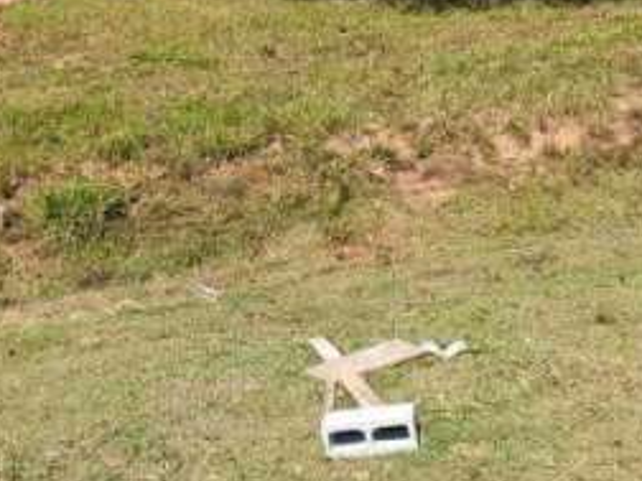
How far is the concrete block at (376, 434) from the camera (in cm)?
345.9
